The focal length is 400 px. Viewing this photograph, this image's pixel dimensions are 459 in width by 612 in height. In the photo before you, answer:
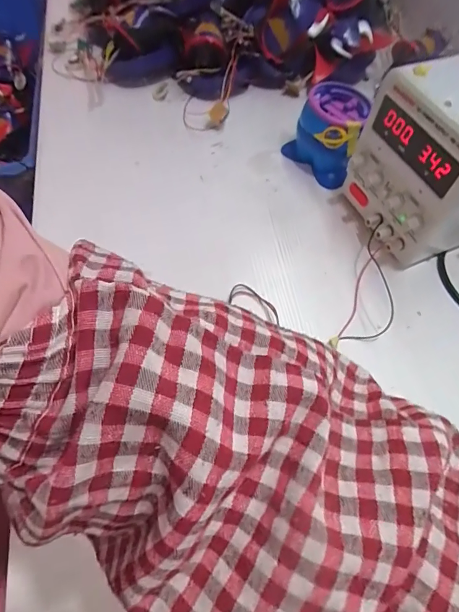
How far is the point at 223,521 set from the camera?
0.128m

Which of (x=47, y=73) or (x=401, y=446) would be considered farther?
(x=47, y=73)

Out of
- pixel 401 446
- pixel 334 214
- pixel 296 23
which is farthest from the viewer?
pixel 296 23

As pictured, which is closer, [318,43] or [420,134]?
[420,134]

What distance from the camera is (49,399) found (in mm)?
113

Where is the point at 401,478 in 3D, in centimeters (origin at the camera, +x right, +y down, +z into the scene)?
(5.6, 5.7, 13.2)

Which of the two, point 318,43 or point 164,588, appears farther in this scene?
point 318,43

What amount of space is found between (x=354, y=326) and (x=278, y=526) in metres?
0.301

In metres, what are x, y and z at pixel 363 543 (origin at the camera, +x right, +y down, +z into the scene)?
(0.040, 0.071, 0.119)

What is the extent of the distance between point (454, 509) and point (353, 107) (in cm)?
45.3

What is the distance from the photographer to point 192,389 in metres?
0.113

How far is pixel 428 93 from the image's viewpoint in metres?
0.345

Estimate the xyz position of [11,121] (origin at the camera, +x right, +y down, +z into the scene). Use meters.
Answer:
(-0.357, -0.302, 0.655)

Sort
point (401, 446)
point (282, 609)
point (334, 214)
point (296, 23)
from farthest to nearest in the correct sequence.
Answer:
point (296, 23)
point (334, 214)
point (401, 446)
point (282, 609)

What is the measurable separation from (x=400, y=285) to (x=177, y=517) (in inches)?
14.94

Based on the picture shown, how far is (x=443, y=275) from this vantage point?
1.441 ft

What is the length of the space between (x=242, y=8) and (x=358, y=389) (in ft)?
2.096

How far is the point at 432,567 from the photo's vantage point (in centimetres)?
12.7

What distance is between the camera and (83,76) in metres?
0.559

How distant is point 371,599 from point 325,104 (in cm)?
49.4

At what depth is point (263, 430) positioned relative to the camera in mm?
122

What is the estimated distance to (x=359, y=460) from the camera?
5.49 inches

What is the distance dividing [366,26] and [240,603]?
2.273ft
